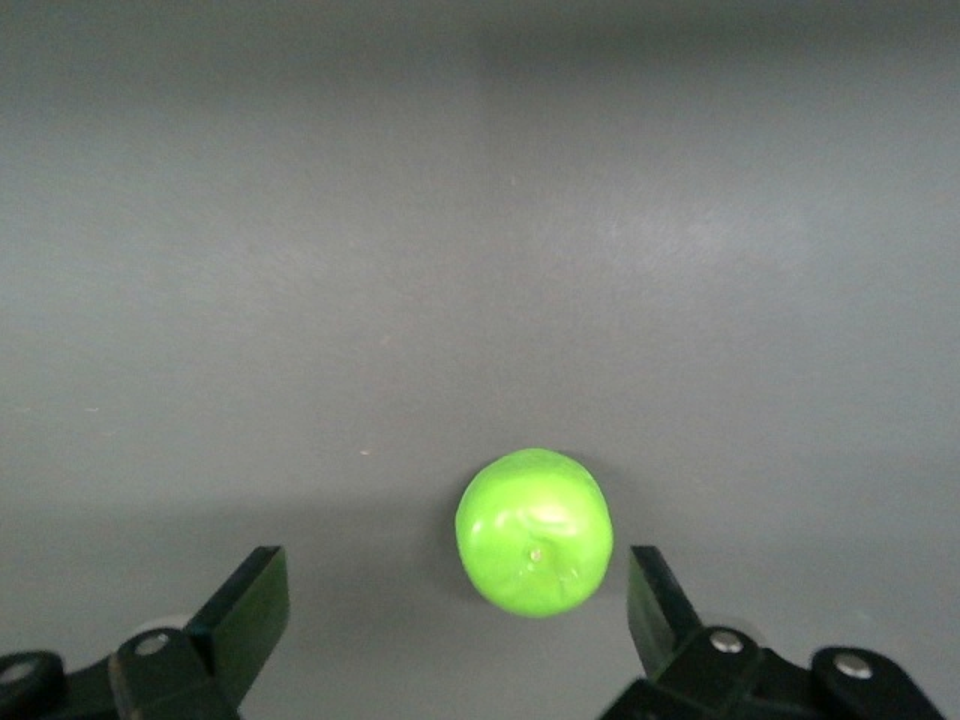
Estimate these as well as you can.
I need the width of the green apple at 534,531.
[A] 7.1 cm [B] 4.3 cm [C] 19.4 cm [D] 11.7 cm
[A] 7.1 cm
What's the depth of the green apple at 534,531 in this frame?
[A] 15.6 cm [B] 25.1 cm
[B] 25.1 cm
